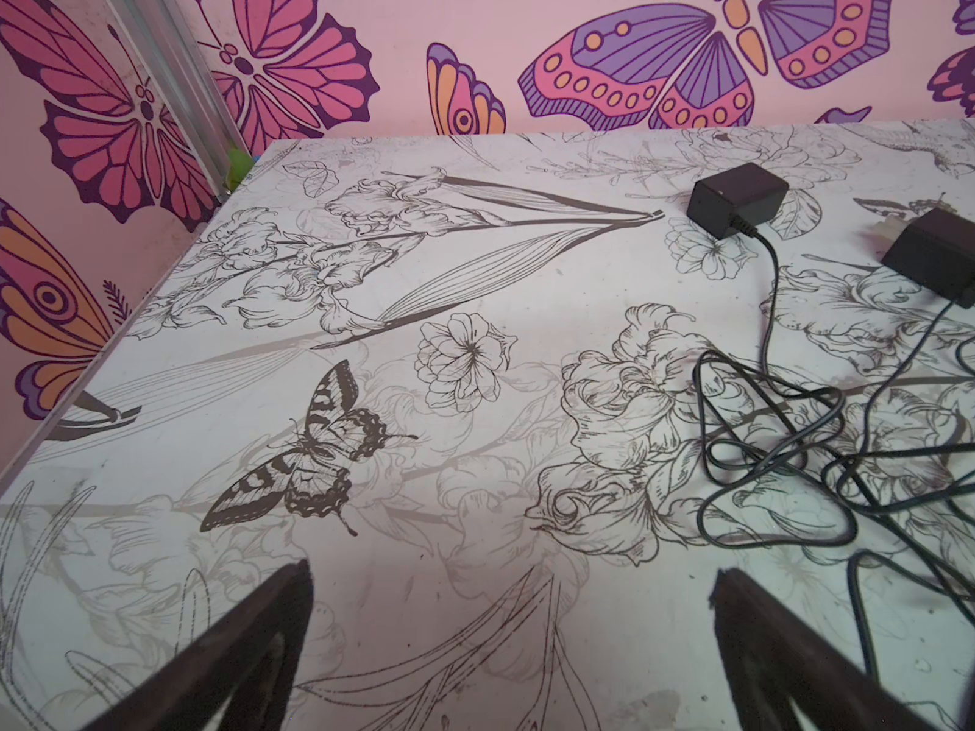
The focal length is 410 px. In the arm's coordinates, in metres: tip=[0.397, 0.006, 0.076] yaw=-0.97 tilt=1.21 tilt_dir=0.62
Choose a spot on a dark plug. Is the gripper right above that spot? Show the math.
Dark plug: at (741, 191)
Going straight down, the gripper lands at: (512, 651)
Error right in the image ~ 0.151 m
Error up in the image ~ 0.224 m
Image right, in the arm's axes = (cos(yaw), sin(yaw)) = (cos(-0.97), sin(-0.97)) = (0.565, -0.825)
Image up, in the arm's axes = (-sin(yaw), cos(yaw)) = (0.825, 0.565)
Move = error right * image right + error up * image up = 0.151 * (0.565, -0.825) + 0.224 * (0.825, 0.565) = (0.270, 0.002) m
Goal = tip + move = (0.397, 0.006) + (0.270, 0.002) = (0.667, 0.008) m
Distance to move = sqrt(0.270**2 + 0.002**2) = 0.270 m
Lined up (within 0.02 m)? 0.270 >= 0.02, so no
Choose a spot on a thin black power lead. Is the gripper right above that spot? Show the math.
Thin black power lead: at (785, 458)
Going straight down, the gripper lands at: (512, 651)
Error right in the image ~ 0.117 m
Error up in the image ~ 0.061 m
Image right, in the arm's axes = (cos(yaw), sin(yaw)) = (cos(-0.97), sin(-0.97)) = (0.565, -0.825)
Image up, in the arm's axes = (-sin(yaw), cos(yaw)) = (0.825, 0.565)
Move = error right * image right + error up * image up = 0.117 * (0.565, -0.825) + 0.061 * (0.825, 0.565) = (0.116, -0.062) m
Goal = tip + move = (0.397, 0.006) + (0.116, -0.062) = (0.513, -0.056) m
Distance to move = sqrt(0.116**2 + (-0.062)**2) = 0.132 m
Lined up (within 0.02 m)? 0.132 >= 0.02, so no
